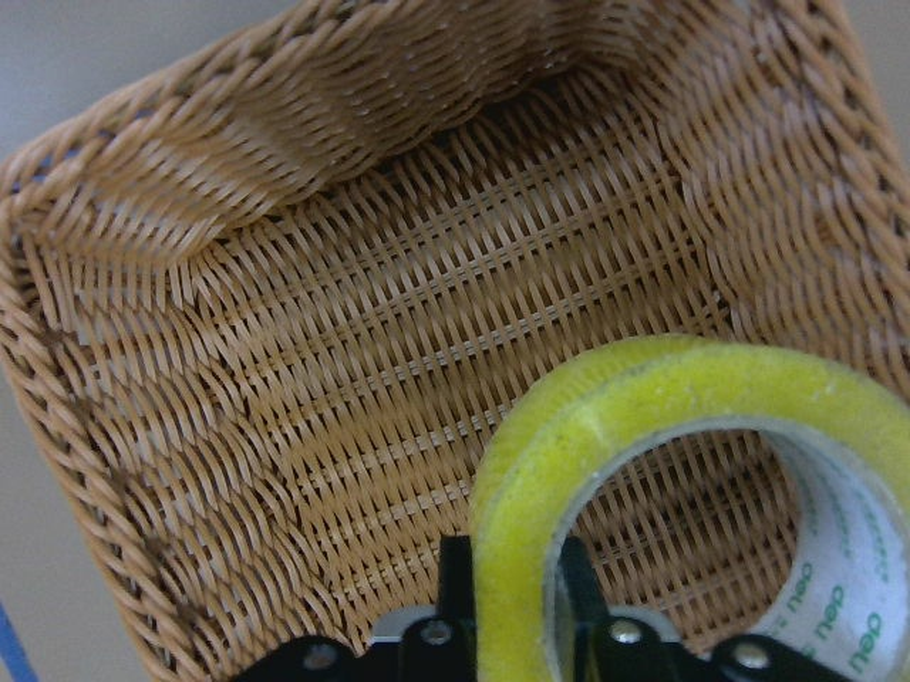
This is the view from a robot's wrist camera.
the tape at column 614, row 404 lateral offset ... Right by 0.7 in
